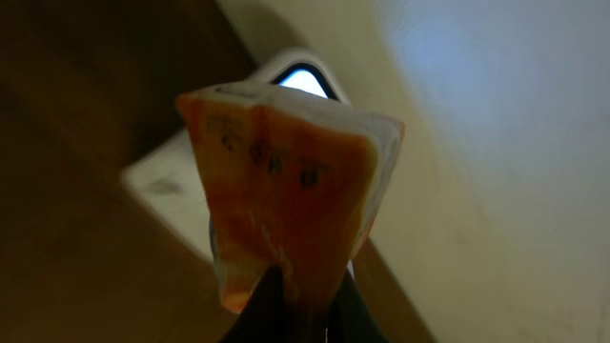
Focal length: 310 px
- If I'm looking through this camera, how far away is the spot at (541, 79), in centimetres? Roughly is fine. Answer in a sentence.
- The camera sees the spot at (541, 79) at a depth of 16 centimetres.
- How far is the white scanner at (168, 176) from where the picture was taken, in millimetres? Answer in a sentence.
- The white scanner at (168, 176) is at a depth of 160 millimetres.
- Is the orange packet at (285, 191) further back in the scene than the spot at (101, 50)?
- No.
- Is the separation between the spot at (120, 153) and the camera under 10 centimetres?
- No.
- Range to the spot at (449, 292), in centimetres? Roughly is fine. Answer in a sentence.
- In camera coordinates, the spot at (449, 292) has a depth of 33 centimetres.
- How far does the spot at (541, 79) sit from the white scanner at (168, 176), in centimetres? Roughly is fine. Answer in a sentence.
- Taking depth into account, the white scanner at (168, 176) and the spot at (541, 79) are 20 centimetres apart.
